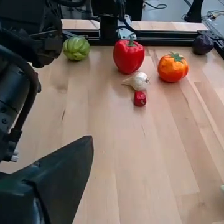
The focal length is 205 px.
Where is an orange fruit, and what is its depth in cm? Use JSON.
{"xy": [172, 67], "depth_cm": 51.5}
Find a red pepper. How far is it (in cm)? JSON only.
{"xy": [128, 55], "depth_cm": 50.6}
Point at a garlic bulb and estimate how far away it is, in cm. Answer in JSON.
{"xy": [137, 79], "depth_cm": 48.9}
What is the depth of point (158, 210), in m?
0.323
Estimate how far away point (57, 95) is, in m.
0.476
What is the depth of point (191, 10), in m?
2.924
